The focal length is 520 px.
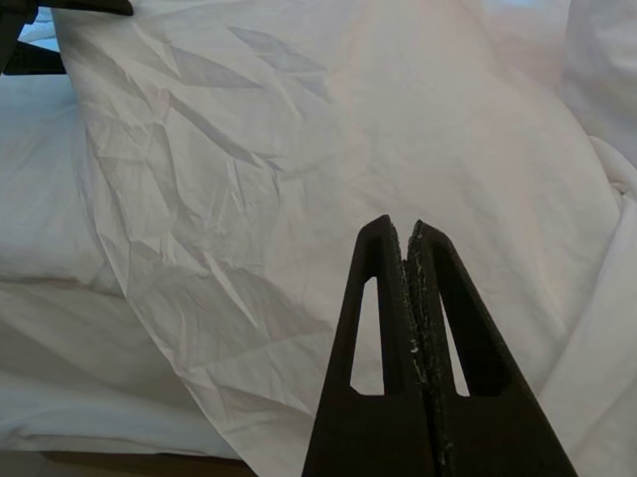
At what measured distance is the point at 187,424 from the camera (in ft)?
1.65

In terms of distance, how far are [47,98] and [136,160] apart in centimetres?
21.2

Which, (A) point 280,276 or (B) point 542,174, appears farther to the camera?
(A) point 280,276

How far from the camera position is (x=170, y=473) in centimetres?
80.8

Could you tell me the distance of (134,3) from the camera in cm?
42.2

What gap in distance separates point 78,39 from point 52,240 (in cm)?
15.5

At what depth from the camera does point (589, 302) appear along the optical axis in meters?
0.25

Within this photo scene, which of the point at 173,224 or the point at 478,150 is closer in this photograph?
the point at 478,150

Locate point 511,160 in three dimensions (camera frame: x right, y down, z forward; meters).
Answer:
(0.106, -0.043, 0.280)

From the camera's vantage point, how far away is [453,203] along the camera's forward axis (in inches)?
10.96

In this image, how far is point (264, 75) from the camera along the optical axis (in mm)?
353

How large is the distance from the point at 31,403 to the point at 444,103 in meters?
0.50

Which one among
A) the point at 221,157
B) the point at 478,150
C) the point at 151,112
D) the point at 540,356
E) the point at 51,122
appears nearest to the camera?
the point at 540,356

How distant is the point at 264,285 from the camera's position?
1.023ft

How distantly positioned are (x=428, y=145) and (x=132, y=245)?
20.7cm

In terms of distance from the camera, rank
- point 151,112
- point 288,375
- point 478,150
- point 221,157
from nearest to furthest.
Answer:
point 478,150, point 288,375, point 221,157, point 151,112

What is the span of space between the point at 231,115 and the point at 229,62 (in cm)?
4.7

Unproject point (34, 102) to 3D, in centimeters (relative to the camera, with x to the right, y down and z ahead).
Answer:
(-26.5, -12.7, 52.1)

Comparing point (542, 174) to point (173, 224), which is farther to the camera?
point (173, 224)

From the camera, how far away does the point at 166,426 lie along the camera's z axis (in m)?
0.51

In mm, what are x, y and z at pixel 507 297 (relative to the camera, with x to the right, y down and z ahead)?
(99, 31, 264)

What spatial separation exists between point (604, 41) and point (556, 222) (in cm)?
11.6

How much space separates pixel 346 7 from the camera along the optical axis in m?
0.35
